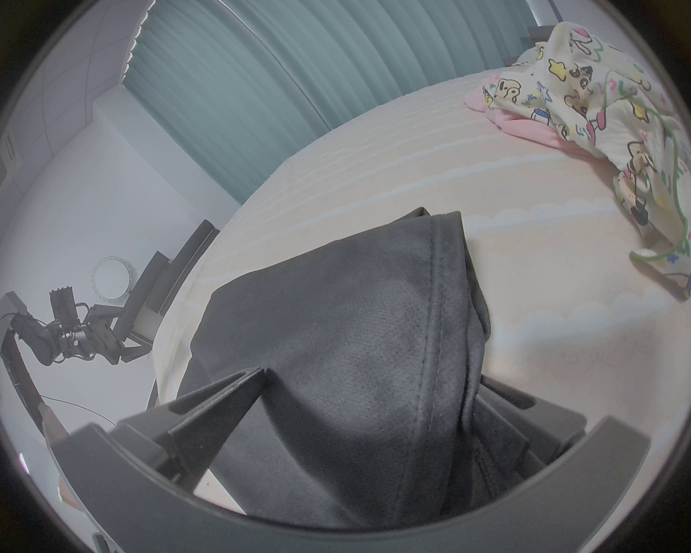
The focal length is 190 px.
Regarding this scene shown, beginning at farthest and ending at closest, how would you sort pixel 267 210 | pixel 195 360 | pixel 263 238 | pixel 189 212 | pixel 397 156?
pixel 189 212
pixel 267 210
pixel 263 238
pixel 397 156
pixel 195 360

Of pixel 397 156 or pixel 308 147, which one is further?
pixel 308 147

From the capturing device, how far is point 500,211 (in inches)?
4.15

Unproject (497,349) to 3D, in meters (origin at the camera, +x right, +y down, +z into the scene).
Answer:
(0.071, 0.034, 0.069)

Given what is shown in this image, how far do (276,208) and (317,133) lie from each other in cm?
132.3

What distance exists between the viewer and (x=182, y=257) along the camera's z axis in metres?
1.628

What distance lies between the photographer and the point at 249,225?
1.561 ft

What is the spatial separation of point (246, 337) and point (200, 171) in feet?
8.893

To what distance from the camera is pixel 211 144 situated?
4.818ft

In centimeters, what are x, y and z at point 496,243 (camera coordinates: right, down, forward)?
(9.5, -2.1, 9.6)

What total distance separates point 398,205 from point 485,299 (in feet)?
0.391

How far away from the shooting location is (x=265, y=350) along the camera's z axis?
4.51 inches

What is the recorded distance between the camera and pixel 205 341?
181 millimetres

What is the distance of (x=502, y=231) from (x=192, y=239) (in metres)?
2.507

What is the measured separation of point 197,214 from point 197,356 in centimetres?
242.5

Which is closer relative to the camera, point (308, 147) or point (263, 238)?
point (263, 238)

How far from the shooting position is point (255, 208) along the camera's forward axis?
0.589 metres

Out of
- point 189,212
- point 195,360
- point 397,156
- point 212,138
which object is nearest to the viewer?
point 195,360

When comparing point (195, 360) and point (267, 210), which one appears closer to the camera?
point (195, 360)

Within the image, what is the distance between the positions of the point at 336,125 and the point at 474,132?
56.24 inches

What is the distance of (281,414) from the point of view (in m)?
0.082

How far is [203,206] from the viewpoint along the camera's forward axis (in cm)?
184.2

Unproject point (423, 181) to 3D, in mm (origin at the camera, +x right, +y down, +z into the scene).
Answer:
(81, -99, 171)
